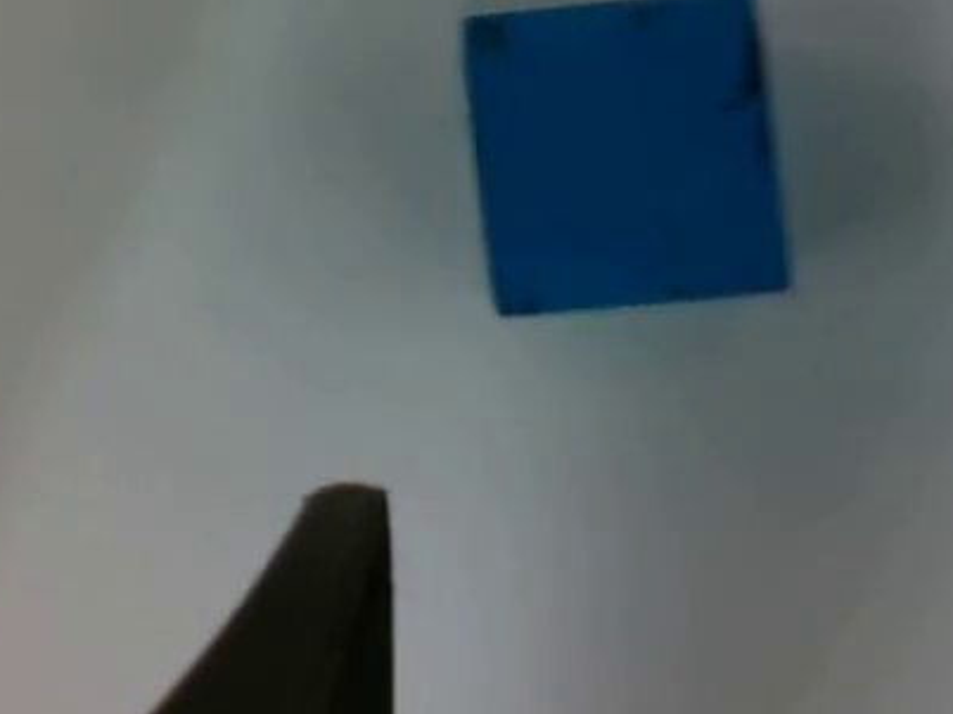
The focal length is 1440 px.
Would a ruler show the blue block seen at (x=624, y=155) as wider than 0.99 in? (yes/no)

Yes.

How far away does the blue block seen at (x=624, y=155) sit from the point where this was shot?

Approximately 23.2 cm.

